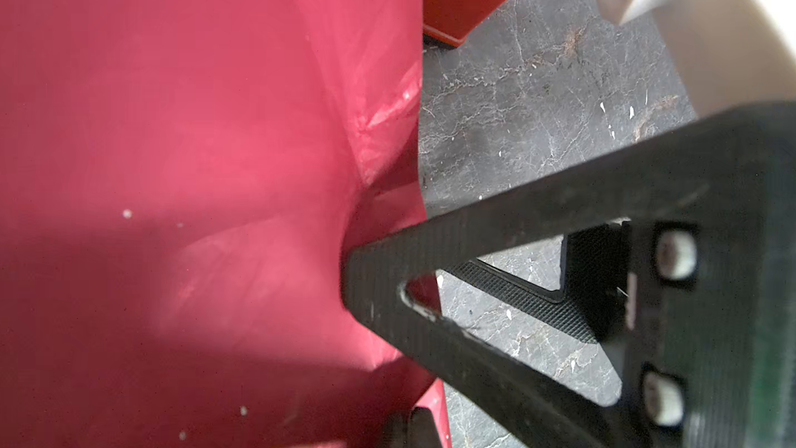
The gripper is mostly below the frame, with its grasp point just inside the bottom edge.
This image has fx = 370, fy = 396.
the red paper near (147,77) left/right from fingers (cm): 3.9 left
